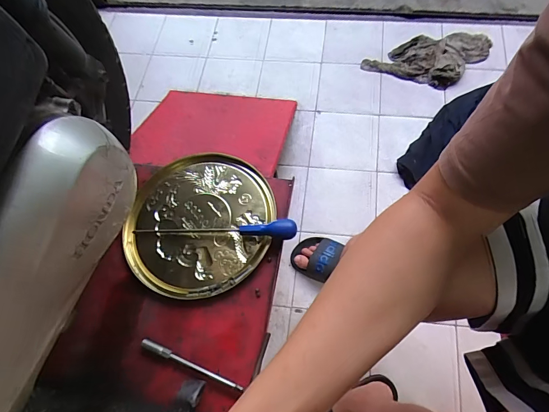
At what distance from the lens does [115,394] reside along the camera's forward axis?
543 mm

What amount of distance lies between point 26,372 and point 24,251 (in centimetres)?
10.0

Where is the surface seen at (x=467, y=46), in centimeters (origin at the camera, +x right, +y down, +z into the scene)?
(62.5, -51.7, 106.7)

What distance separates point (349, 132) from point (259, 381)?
0.888 metres

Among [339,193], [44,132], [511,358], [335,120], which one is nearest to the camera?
[44,132]

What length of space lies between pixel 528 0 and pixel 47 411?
177.0 cm

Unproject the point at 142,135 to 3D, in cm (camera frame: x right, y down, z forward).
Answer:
(-35.3, -18.9, 96.9)

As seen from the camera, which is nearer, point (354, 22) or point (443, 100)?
point (443, 100)

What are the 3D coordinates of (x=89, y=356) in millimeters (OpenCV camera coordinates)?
(-286, 235, 569)

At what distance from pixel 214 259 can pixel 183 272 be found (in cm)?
5.4

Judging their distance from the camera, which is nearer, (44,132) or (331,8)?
(44,132)

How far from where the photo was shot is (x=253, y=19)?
1.314 meters

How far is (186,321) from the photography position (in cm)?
56.2

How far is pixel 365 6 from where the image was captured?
4.277 ft

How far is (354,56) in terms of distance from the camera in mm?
1146

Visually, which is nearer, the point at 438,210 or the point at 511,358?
the point at 438,210

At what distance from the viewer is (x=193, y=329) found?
0.557 m

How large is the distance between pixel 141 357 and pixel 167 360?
0.051m

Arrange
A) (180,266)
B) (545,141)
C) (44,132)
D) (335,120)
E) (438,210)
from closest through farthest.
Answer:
(545,141)
(438,210)
(44,132)
(180,266)
(335,120)

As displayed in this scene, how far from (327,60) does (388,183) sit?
508 mm

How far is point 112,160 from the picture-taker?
1.188ft

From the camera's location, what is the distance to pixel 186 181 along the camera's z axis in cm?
66.1

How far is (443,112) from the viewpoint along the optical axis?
981mm
